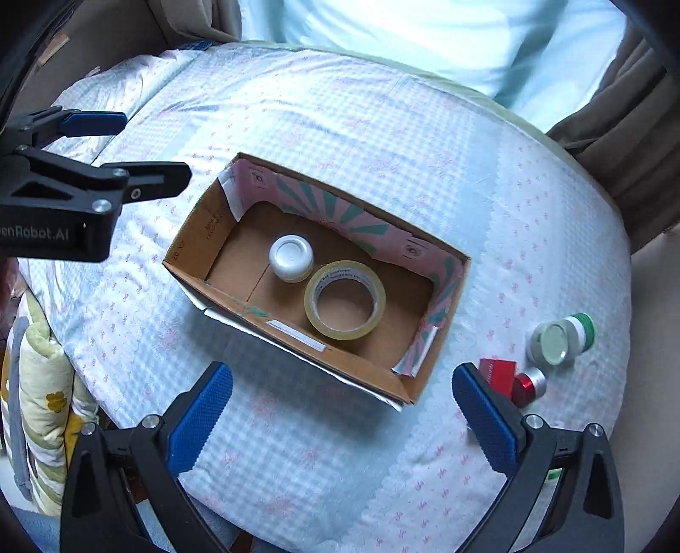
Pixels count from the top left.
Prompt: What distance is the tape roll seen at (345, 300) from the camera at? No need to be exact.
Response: The camera is 34 cm from the tape roll seen at (345, 300).

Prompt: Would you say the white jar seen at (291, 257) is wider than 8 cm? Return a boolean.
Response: false

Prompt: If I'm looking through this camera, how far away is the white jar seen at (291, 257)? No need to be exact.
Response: 31 cm from the camera.

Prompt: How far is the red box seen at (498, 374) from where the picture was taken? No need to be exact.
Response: 29 cm from the camera.

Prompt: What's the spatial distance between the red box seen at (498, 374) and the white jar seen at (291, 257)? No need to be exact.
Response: Roughly 31 cm.

